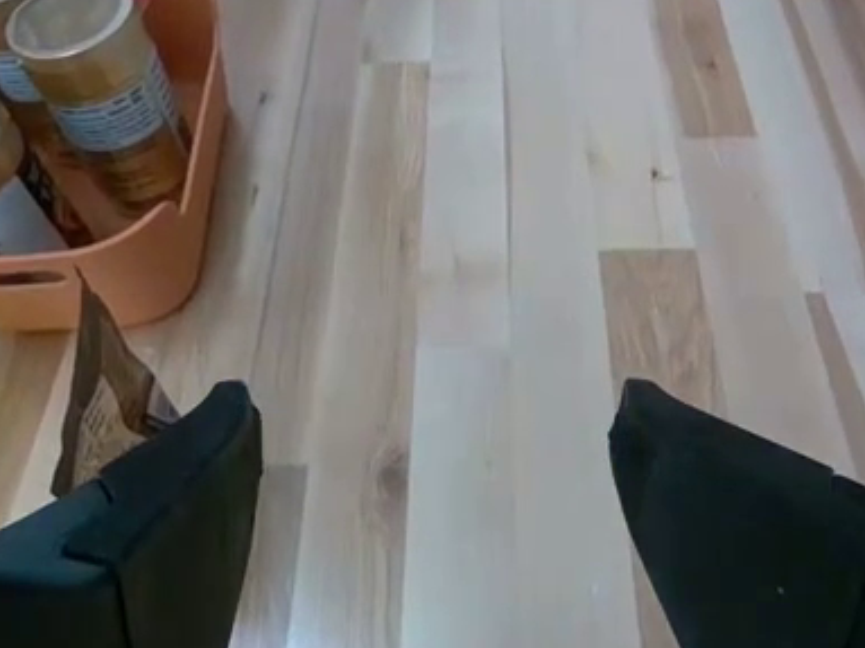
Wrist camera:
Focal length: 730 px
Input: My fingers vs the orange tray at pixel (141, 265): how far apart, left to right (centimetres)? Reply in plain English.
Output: 11.0 cm to the left to line up with the orange tray at pixel (141, 265).
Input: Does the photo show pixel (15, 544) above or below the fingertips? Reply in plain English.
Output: In the photo, pixel (15, 544) is below the fingertips.
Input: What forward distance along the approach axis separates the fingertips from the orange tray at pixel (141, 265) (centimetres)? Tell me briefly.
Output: 21.2 cm forward.
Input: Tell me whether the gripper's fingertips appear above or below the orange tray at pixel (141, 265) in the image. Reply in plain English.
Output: In the image, the gripper's fingertips are below the orange tray at pixel (141, 265).
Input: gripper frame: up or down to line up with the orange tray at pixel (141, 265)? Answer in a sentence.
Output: To aim directly at the orange tray at pixel (141, 265), the end effector must shift, in its own frame, down.
